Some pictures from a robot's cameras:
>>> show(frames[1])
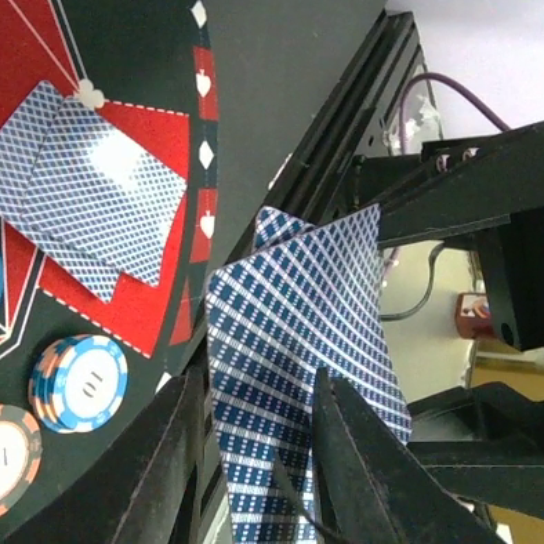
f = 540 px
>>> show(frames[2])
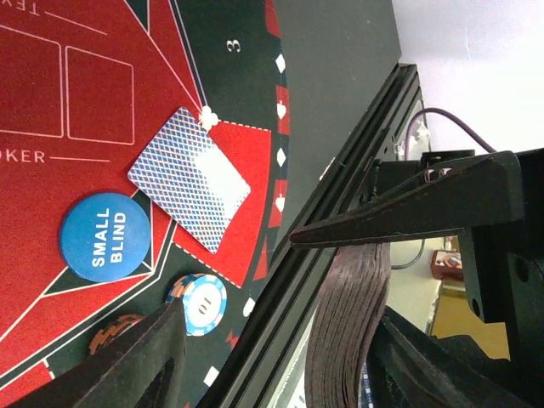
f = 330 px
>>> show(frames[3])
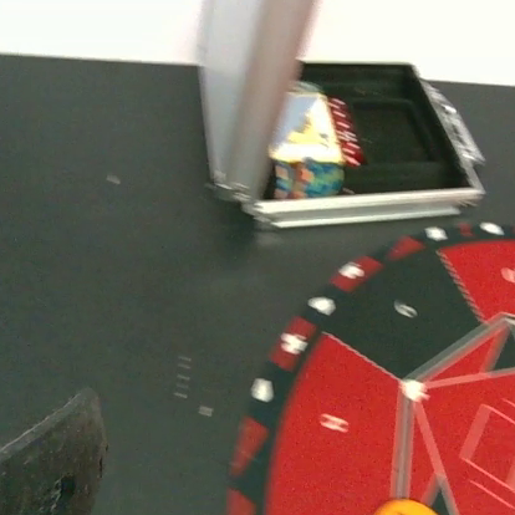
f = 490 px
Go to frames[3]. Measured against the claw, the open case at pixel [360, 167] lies right.
